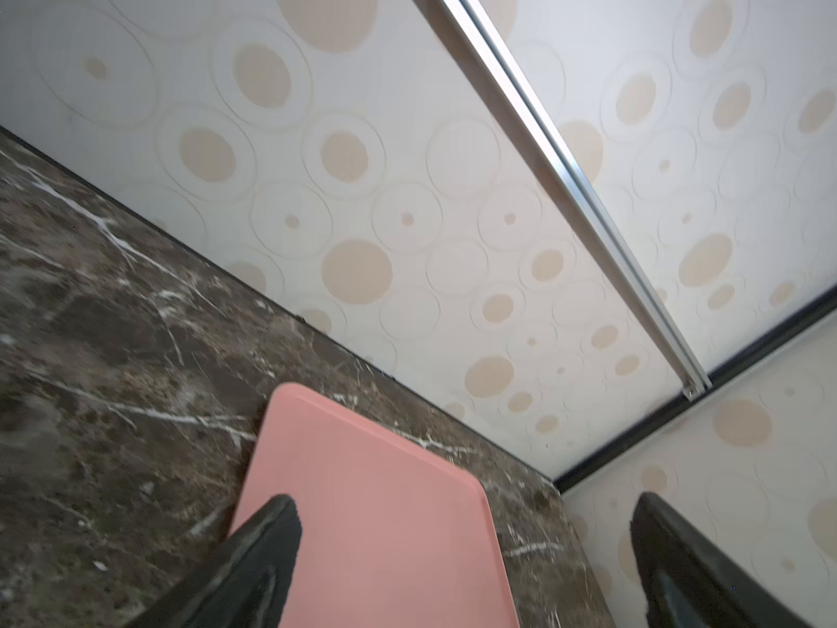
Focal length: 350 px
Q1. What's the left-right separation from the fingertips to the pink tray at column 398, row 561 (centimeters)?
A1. left by 6.9

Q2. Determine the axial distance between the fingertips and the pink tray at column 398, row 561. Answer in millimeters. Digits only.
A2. 166

